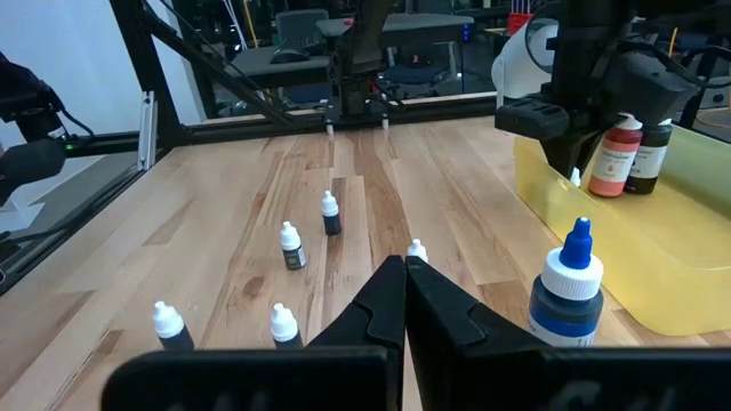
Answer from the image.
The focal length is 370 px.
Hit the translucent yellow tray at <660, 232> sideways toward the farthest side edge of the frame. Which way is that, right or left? Left.
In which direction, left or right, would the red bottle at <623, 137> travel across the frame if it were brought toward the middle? Left.
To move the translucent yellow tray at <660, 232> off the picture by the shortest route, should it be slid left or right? Right.
